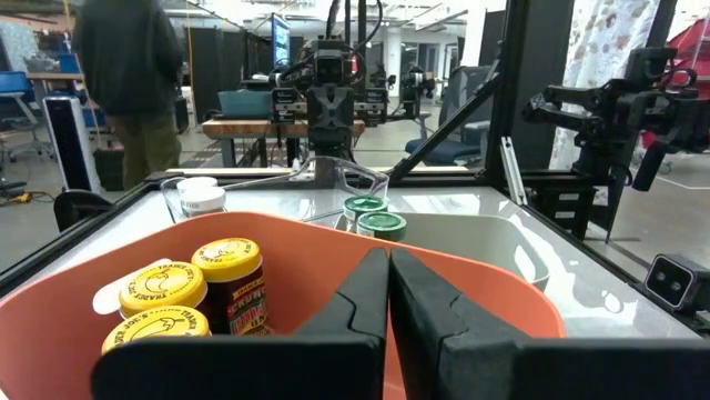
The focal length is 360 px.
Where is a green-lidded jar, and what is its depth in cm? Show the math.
Pixel: (381, 223)
Endpoints: (359, 219), (405, 230)
Apparent size = √((405 − 359)² + (230 − 219)²) = 47 px
Real size ≈ 4.2 cm
Depth = focal length × real size ÷ apparent size = 360 × 4.2 ÷ 47 = 32.2 cm
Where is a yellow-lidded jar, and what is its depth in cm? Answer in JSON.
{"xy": [169, 283], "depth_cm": 23.3}
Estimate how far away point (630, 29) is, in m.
2.227
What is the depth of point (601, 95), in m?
0.525
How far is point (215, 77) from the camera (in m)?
4.547
